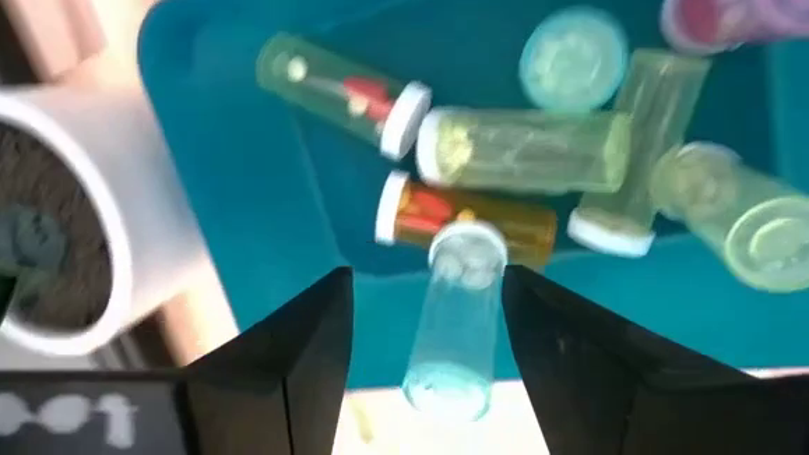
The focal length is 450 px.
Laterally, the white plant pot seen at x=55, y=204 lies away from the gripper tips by 4.9in left.
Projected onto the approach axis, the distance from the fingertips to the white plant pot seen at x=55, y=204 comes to 1.8in.
